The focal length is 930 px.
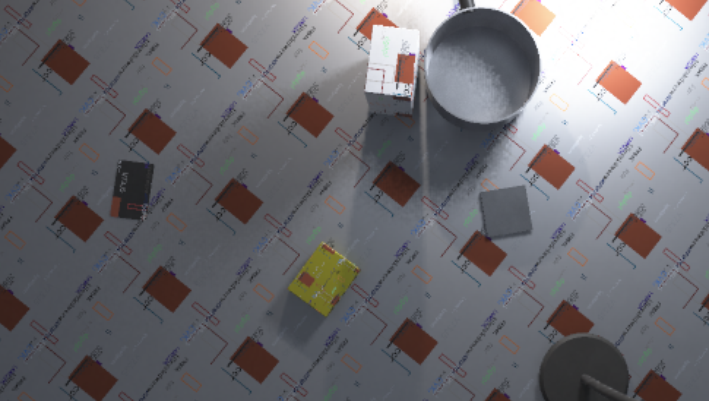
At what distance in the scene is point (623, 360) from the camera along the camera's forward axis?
4.414 feet

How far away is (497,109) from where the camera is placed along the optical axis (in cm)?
139.7

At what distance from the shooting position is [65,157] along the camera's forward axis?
1.441m

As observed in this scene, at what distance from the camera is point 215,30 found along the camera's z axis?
143.9cm

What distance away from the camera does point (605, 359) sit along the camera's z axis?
1.346 metres

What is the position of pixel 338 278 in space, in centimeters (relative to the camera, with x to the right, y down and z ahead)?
(-2.2, 11.5, 137.2)

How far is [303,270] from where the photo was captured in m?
1.376

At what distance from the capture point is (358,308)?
139.5 centimetres

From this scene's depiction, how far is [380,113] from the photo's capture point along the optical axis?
1.410 meters

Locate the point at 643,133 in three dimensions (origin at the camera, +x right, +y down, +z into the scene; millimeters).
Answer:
(443, -102, 1382)

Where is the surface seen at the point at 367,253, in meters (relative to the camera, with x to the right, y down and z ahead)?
(0.021, 0.080, 1.399)

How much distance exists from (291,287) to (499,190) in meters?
0.341

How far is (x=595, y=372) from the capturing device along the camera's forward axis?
1345 millimetres
